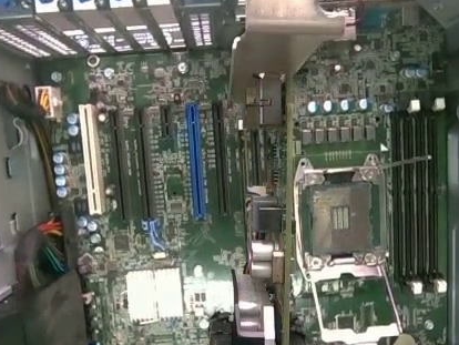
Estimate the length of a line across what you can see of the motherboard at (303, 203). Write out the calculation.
Actual size ~ 30.5 cm
Edges: (78, 235), (445, 183)
Size in pixels = sqrt((445 - 78)**2 + (235 - 183)**2) = 371 px
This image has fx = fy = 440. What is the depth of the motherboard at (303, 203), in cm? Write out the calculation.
Distance from the camera = focal length * actual size / size in pixels = 440 * 30.5 / 371 = 36.2 cm
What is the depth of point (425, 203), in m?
0.361
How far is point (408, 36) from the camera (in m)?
0.347
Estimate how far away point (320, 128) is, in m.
0.352
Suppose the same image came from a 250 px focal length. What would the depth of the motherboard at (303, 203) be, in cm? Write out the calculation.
Distance from the camera = focal length * actual size / size in pixels = 250 * 30.5 / 371 = 20.6 cm
